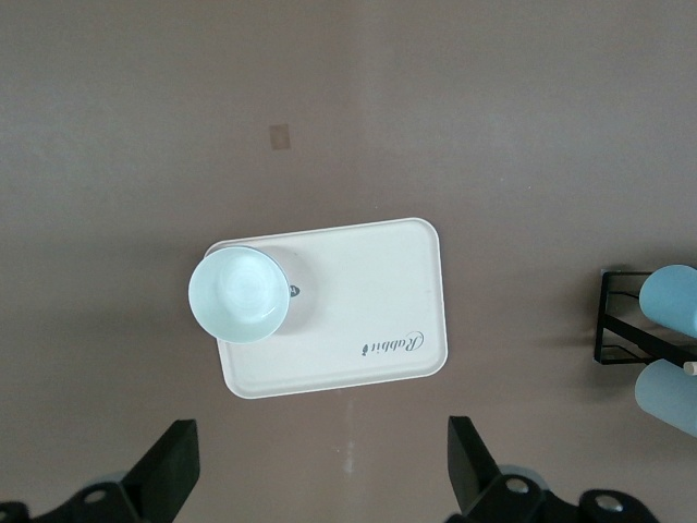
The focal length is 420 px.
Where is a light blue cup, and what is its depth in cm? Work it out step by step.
Pixel: (237, 286)
Edge pixels: (188, 294), (290, 294)
Size in pixels = 290 - 188 = 102 px
Actual size ~ 12.1 cm
Depth = focal length * actual size / size in pixels = 420 * 12.1 / 102 = 49.8 cm
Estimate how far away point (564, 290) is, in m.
0.578
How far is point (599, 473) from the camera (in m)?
0.634
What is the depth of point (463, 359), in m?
0.592
